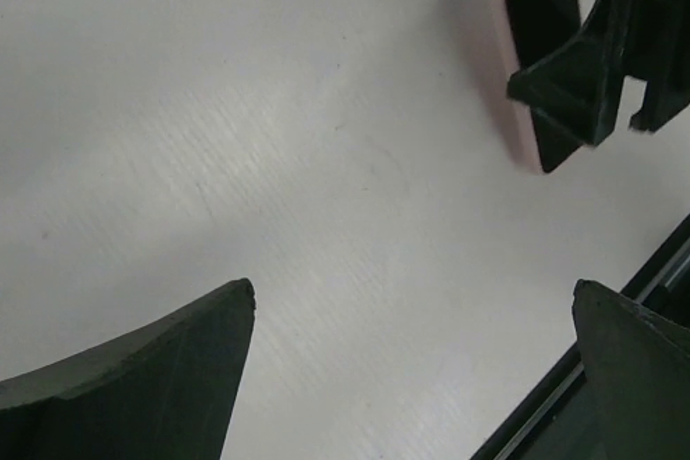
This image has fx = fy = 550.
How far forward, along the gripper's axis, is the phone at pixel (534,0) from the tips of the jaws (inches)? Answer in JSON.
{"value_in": 10.8}
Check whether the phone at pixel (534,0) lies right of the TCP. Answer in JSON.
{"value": true}
